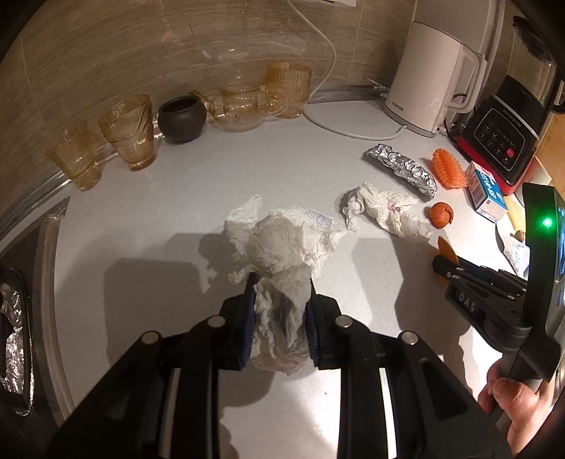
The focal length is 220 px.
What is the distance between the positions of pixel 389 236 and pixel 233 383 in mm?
201

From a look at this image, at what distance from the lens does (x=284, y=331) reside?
0.296 ft

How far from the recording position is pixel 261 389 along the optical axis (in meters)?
0.13

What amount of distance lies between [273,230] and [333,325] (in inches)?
2.44

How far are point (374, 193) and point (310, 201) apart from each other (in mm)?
69

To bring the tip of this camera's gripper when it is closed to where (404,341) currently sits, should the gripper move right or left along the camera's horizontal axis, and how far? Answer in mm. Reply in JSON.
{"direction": "right", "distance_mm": 43}

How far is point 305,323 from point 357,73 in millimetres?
533

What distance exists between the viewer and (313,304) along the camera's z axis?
0.09 m

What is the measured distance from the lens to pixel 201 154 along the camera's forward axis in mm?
267

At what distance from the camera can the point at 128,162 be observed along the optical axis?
9.31 inches

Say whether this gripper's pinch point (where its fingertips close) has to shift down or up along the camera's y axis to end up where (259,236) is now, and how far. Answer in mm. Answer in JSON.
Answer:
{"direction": "up", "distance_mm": 31}

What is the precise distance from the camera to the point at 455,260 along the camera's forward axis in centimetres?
16.7

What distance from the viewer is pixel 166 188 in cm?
22.9

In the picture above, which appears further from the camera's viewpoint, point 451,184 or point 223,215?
point 451,184

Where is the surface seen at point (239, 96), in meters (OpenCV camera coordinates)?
(-0.056, -0.190, 0.266)

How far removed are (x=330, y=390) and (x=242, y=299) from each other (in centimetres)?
11.2

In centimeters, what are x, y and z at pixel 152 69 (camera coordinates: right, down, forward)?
(-18.1, -23.1, 20.8)

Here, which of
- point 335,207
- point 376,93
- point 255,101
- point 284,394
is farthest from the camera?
point 376,93

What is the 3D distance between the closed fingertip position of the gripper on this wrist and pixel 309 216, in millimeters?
52

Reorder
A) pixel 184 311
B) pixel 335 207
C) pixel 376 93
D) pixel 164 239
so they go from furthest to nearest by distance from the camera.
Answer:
pixel 376 93 > pixel 335 207 > pixel 164 239 > pixel 184 311

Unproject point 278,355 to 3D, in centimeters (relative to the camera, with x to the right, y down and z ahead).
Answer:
(0.0, 5.8, 8.9)

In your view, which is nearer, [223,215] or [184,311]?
[184,311]

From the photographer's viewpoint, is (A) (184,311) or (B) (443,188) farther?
(B) (443,188)

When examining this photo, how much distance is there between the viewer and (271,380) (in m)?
0.13

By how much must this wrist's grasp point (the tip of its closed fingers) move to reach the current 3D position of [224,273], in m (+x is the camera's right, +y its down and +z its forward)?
(-0.046, 0.002, 0.047)

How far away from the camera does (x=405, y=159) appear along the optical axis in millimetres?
277
